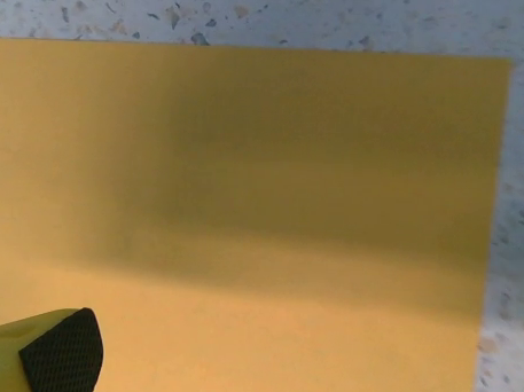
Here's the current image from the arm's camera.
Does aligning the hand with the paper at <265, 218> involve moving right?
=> Nope.
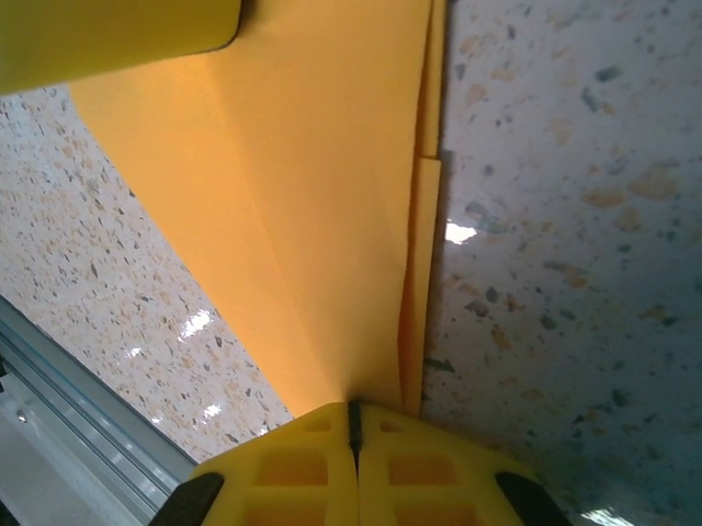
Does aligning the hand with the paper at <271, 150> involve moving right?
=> Nope.
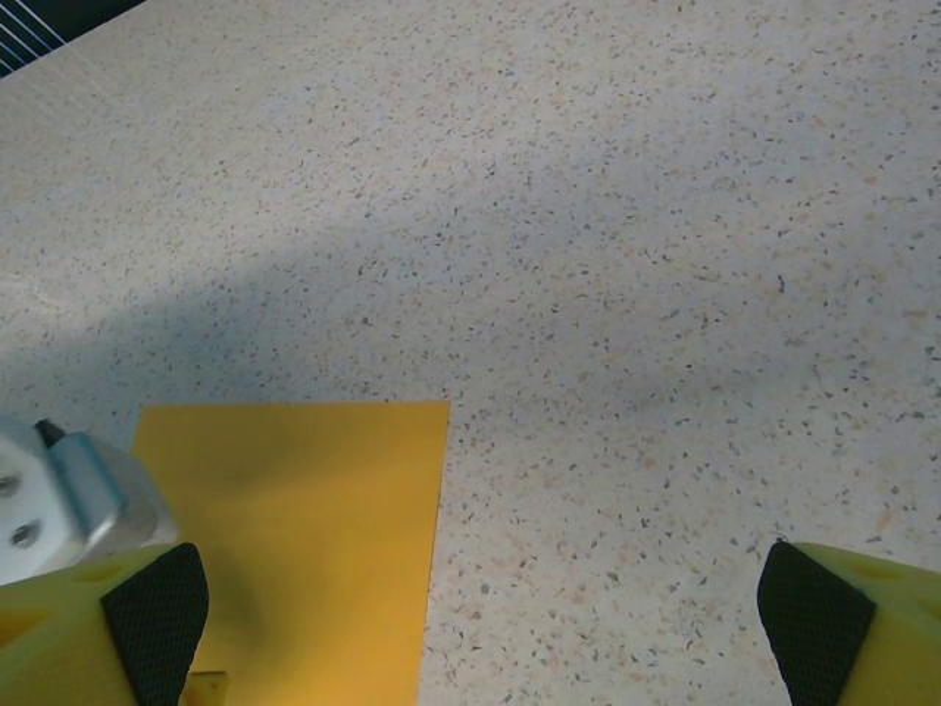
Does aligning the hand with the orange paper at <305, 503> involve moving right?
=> Nope.
